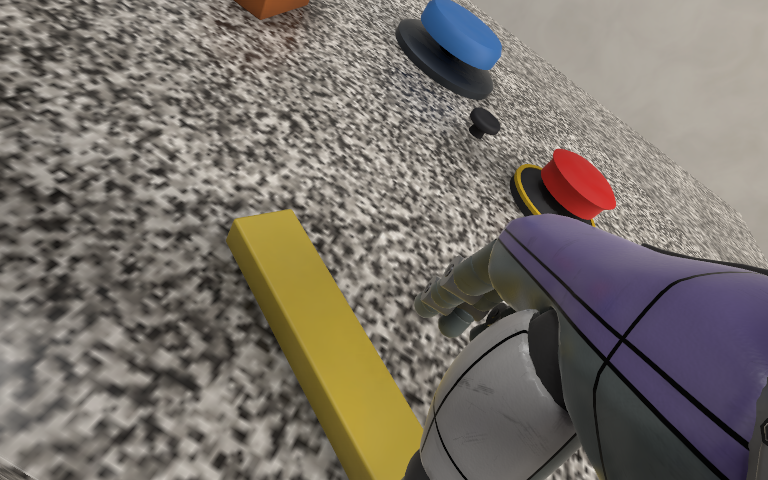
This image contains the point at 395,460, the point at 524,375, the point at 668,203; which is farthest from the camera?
the point at 668,203

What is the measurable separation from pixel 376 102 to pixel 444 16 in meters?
0.184

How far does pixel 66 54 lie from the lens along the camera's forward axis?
0.878 feet

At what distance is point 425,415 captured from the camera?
9.45 inches

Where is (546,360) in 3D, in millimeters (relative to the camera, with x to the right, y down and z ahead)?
(31, 23, 81)

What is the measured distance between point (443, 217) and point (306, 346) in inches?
7.81

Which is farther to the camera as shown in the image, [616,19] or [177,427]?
[616,19]

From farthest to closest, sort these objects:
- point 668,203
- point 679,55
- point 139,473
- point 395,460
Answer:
point 679,55 > point 668,203 > point 395,460 > point 139,473

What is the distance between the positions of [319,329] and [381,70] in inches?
14.13

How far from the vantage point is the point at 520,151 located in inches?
21.18

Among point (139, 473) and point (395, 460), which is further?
point (395, 460)

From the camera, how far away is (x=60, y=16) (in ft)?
0.934

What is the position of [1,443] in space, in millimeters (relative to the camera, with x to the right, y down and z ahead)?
(-136, 72, 149)

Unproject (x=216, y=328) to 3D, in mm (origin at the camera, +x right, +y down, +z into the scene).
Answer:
(-84, 45, 211)

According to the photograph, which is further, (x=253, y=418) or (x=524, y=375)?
(x=253, y=418)

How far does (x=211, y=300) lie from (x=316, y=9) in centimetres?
40.7

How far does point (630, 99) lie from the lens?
118.30 inches

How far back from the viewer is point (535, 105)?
2.239ft

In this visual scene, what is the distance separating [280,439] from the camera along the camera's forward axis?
19.5 centimetres

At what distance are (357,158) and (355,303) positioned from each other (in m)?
0.143

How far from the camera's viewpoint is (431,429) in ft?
0.316

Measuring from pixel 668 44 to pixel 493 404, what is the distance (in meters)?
3.501

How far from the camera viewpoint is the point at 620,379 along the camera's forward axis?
0.200ft
